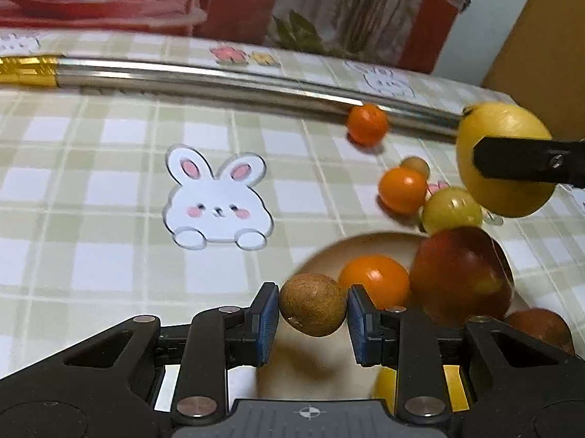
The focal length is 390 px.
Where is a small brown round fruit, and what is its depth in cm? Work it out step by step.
Pixel: (313, 304)
Edges: (313, 273), (313, 336)
Size in the image = 336 - 273 = 63 px
Actual size: about 2.3 cm
Depth = focal length * actual size / size in the image = 390 * 2.3 / 63 = 14.2 cm
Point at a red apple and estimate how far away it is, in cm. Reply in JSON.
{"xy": [461, 275], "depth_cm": 17.2}
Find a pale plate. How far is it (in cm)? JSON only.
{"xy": [370, 247], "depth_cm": 21.8}
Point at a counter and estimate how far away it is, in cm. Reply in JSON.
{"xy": [59, 223], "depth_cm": 18.6}
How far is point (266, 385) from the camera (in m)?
0.159
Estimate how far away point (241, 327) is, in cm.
10.3
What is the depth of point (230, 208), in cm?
23.6
